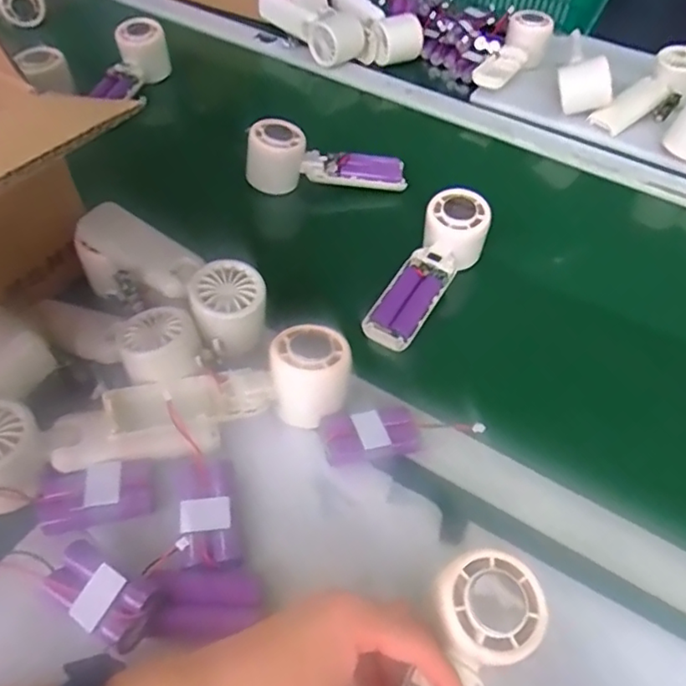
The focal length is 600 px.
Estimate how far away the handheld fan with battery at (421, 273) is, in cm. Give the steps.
Opposite edges: (476, 192), (388, 349)
Real size ≈ 16.0 cm
Size in the image = √((476 - 388)² + (349 - 192)²) = 180 px
Depth = focal length × real size / size in the image = 600 × 16.0 / 180 = 53.3 cm
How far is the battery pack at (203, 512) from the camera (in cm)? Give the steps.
Opposite edges: (201, 459), (214, 567)
Real size ≈ 6.7 cm
Size in the image = √((214 - 201)² + (567 - 459)²) = 109 px
Depth = focal length × real size / size in the image = 600 × 6.7 / 109 = 36.9 cm
